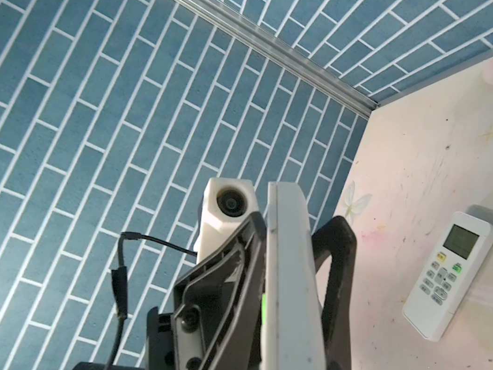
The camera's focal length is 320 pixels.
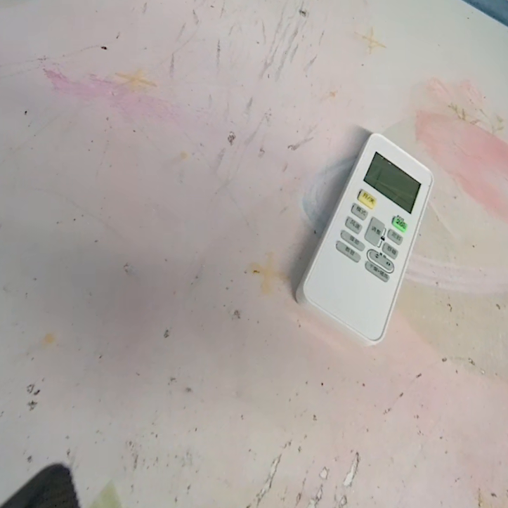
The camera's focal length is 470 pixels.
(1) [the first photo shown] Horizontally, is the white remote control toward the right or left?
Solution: right
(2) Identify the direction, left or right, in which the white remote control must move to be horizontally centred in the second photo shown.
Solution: left
